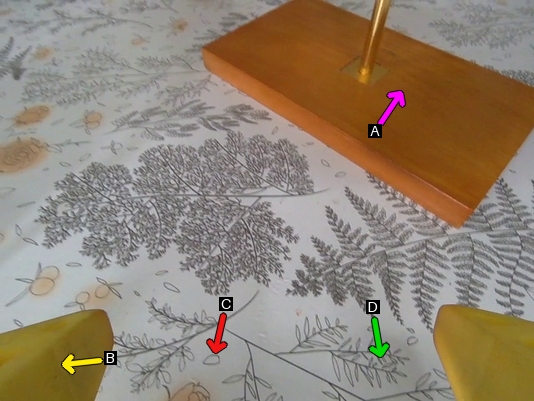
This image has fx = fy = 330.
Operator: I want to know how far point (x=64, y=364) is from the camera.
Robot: 7.4 centimetres.
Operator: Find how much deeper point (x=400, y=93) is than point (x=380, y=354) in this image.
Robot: 7.2 centimetres.
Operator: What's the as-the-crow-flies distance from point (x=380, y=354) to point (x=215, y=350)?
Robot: 7.1 centimetres.
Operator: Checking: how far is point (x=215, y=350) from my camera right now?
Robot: 14.0 centimetres.
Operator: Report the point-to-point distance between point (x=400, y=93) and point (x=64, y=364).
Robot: 21.8 centimetres.
